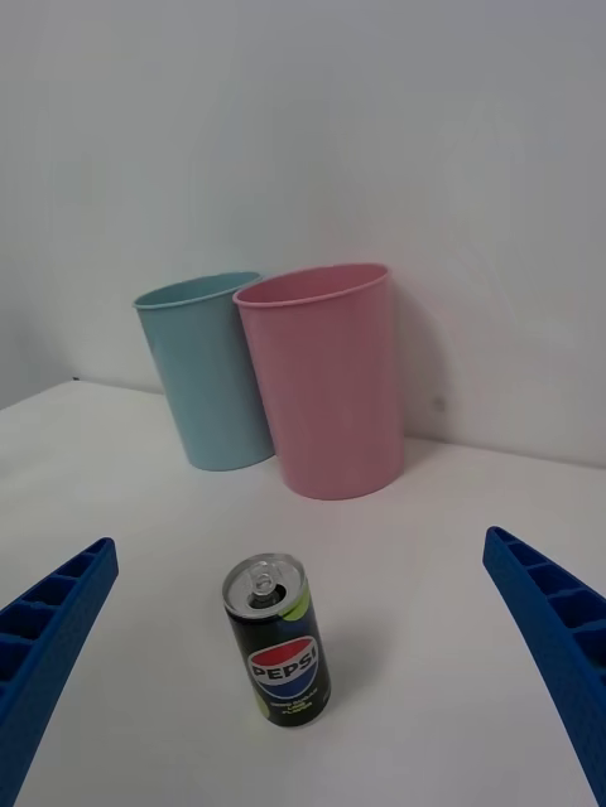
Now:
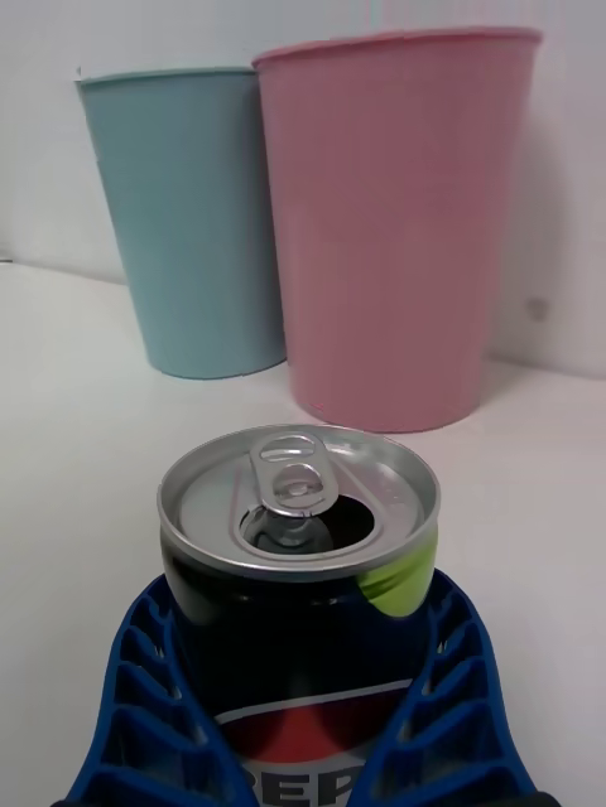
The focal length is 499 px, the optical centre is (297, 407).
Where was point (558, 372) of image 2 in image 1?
[459, 444]
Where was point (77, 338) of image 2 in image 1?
[136, 445]
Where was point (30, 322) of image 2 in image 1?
[100, 434]
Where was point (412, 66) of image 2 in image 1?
[313, 313]
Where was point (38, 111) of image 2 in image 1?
[93, 280]
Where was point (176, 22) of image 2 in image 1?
[187, 234]
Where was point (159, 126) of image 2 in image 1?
[184, 329]
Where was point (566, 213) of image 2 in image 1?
[440, 347]
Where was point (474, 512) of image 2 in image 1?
[382, 545]
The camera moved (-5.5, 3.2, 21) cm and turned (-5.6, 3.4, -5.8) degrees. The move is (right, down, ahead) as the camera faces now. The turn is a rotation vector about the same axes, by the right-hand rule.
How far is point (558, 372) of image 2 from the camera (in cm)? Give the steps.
Match in image 1: (459, 444)
Lens distortion: small
Corrected for the turn = (459, 444) rotated by (5.6, -3.4, 5.8) degrees = (424, 409)
Disparity in x = 424 - 558 = -134 px
Pixels from centre = 424 - 297 = 127 px
Depth = (focal length · move right - pixels from centre · move ahead) / disparity = (499 · (-5.5) - 127 · 21) / (-134) = (-2744.5 - 2667) / (-134) = -5411.5 / (-134) = 40.4 cm
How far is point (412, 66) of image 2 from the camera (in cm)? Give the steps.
Match in image 1: (313, 313)
Lens distortion: too large to triangulate
Depth by eye ≈ 22.9 cm
